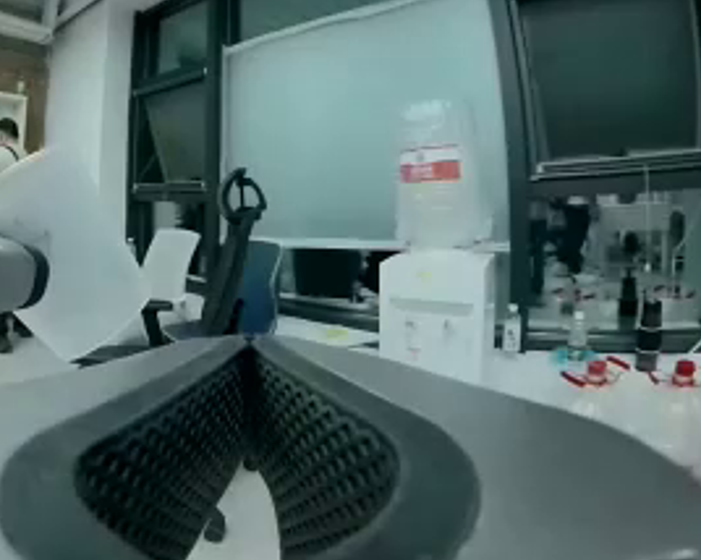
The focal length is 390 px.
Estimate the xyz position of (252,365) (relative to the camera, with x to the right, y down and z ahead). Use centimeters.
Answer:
(-2.6, 2.4, 10.9)

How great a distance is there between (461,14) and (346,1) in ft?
2.19

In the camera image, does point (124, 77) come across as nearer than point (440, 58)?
No

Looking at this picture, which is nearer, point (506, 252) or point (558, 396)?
point (558, 396)

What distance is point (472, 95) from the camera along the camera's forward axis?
5.364 feet

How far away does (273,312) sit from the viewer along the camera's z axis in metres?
1.74

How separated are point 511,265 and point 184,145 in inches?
83.37

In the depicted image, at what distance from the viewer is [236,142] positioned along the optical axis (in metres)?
2.23

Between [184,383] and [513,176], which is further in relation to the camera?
[513,176]

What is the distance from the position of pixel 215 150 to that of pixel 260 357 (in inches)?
94.93

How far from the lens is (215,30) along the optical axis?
80.53 inches

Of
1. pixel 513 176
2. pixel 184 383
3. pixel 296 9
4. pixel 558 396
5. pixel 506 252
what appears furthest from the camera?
pixel 296 9

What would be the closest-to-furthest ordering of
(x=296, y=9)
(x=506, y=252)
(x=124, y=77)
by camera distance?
(x=506, y=252) → (x=296, y=9) → (x=124, y=77)

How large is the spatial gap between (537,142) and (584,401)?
3.251 ft

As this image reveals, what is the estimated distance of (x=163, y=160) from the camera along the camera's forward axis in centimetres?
253.4

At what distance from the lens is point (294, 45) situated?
193.1 centimetres

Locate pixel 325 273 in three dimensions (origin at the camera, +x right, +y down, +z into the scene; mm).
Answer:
(-137, -34, 2259)

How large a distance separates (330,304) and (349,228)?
46.3cm

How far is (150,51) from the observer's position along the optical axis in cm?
244.3

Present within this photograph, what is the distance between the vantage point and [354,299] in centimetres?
223.4

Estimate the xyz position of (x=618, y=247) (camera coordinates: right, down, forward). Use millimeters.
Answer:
(1194, -81, 1691)

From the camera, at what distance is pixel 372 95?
1.82 meters

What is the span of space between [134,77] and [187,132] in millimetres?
763
